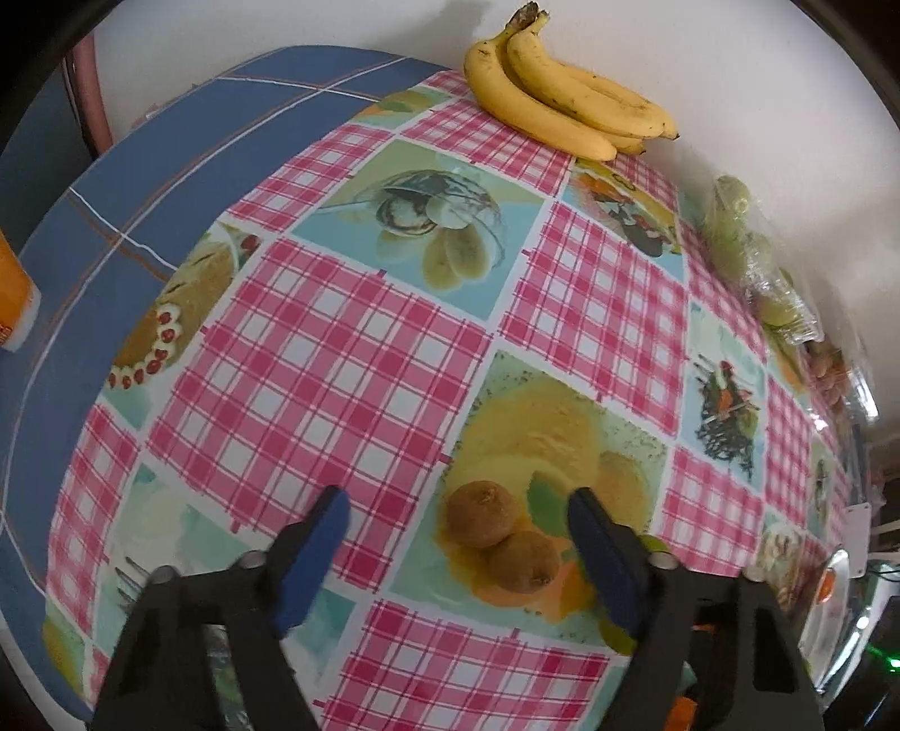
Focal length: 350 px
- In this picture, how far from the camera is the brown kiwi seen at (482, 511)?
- The depth is 114 mm.
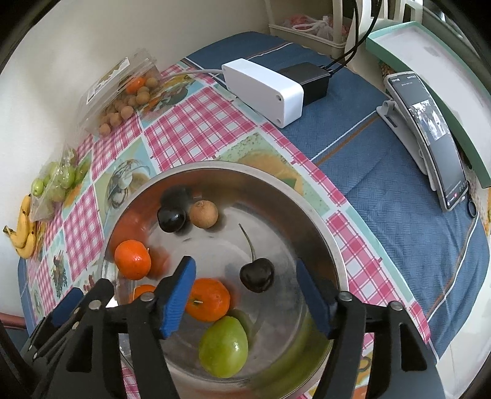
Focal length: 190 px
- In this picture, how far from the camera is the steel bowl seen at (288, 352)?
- The depth is 121 mm.
